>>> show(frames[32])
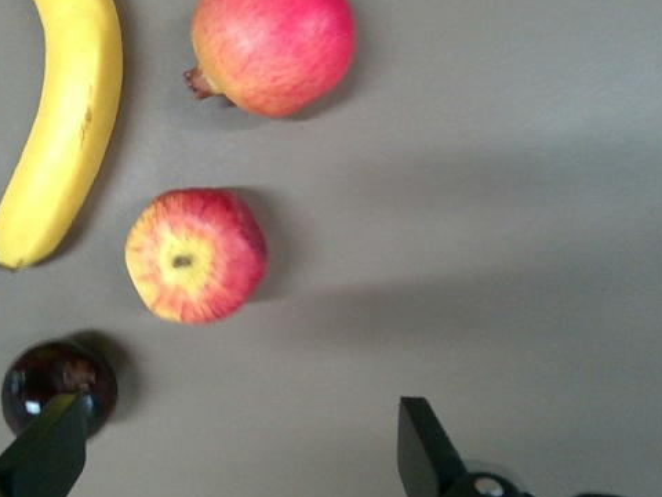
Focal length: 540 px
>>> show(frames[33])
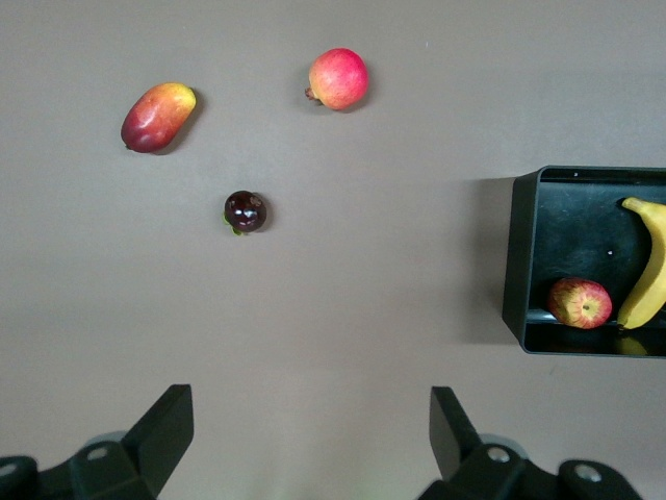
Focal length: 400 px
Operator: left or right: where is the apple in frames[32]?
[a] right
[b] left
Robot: b
